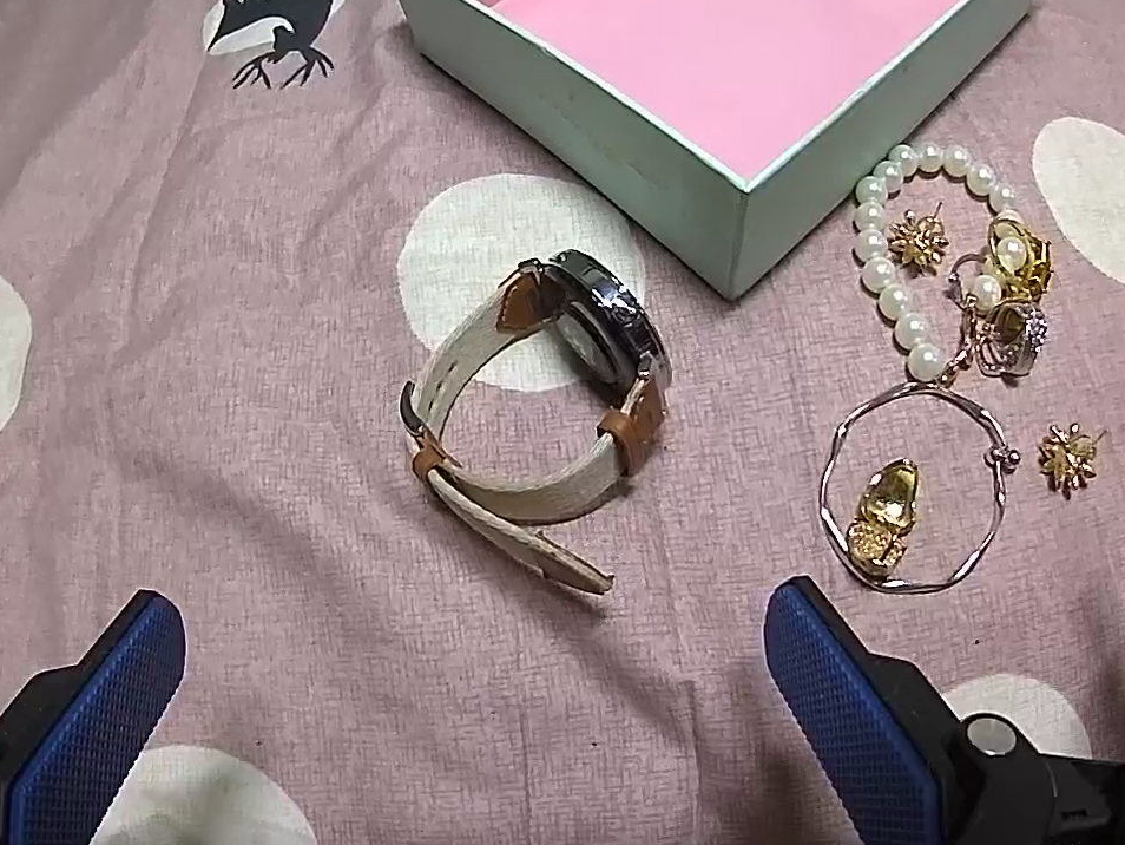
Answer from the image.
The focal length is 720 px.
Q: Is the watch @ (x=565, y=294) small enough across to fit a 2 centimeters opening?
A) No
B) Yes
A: A) No
